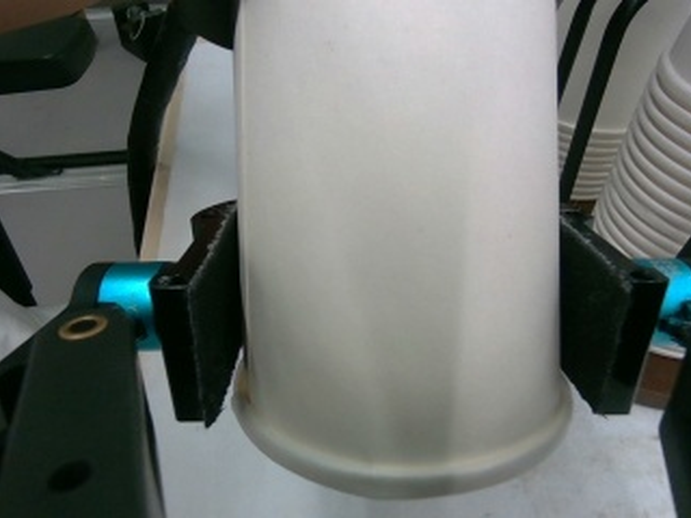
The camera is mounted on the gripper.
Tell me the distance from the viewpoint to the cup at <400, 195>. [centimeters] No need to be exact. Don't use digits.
Seven centimetres
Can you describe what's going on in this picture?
A gripper with black padded jaws and bright blue joints is holding a plain white paper cup upside down, with its rim facing downward. Behind it is a pale surface, with stacks of white cups and some black bars off to the right.
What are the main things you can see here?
A gripper, white cups, black bars, a pale surface
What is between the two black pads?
An upside-down white cup
